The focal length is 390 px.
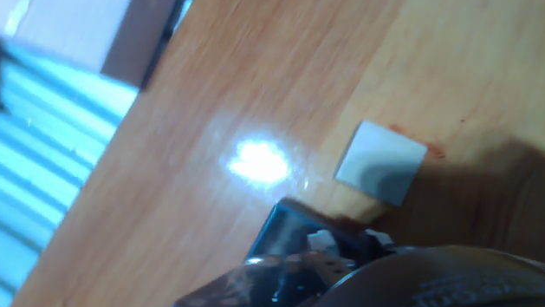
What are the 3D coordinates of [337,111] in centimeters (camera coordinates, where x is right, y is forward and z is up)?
(5.6, 33.7, 3.6)

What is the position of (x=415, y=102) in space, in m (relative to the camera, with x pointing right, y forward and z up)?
(0.121, 0.332, 0.043)

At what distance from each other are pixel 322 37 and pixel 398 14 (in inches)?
2.63

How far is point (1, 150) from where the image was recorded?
36.2 centimetres

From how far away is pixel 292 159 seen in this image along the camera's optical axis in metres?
0.34

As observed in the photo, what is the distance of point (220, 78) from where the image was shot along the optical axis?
34.8 centimetres

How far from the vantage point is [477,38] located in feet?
1.08

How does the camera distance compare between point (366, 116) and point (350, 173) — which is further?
point (366, 116)

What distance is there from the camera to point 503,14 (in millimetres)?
330

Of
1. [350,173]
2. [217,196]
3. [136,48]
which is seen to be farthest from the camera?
[217,196]

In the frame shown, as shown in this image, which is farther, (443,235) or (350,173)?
(443,235)

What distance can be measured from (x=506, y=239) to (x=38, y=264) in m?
0.40

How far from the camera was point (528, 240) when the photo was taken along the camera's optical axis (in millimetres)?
318

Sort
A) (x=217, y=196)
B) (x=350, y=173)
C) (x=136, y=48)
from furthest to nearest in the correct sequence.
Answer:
(x=217, y=196)
(x=136, y=48)
(x=350, y=173)

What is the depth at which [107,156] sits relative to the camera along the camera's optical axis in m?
0.35

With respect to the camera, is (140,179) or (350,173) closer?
(350,173)

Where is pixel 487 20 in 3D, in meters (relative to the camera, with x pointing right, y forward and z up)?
(0.181, 0.330, 0.112)

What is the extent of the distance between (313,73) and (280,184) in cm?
10.0

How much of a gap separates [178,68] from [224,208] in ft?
0.43

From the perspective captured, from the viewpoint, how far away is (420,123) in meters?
0.33

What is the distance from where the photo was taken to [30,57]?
36.5 cm

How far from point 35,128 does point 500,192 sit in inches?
16.04

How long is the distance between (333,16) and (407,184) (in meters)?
0.16
